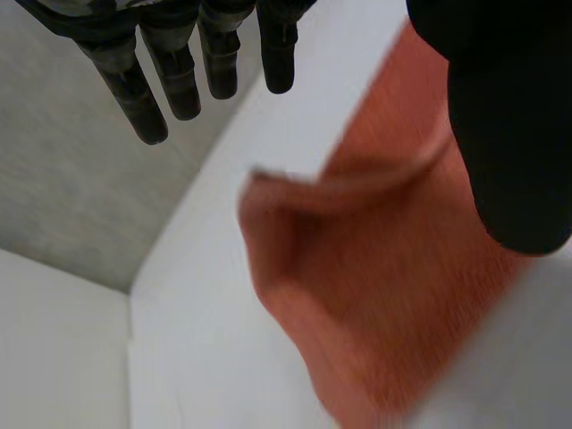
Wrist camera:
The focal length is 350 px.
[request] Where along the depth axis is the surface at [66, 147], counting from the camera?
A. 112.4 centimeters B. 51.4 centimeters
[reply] B
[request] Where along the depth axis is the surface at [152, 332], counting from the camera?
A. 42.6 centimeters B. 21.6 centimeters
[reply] A
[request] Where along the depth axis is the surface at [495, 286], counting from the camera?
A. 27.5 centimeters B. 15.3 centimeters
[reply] B
